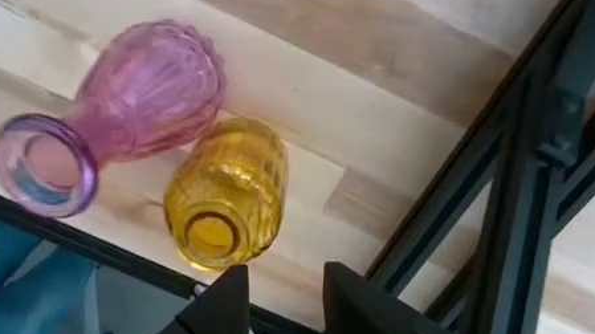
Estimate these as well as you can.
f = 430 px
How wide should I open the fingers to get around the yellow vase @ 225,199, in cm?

Approximately 6 cm.

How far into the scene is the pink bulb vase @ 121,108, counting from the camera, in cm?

Maybe 17 cm.

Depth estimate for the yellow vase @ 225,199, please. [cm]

20 cm, roughly.

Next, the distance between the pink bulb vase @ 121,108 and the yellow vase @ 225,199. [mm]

60 mm

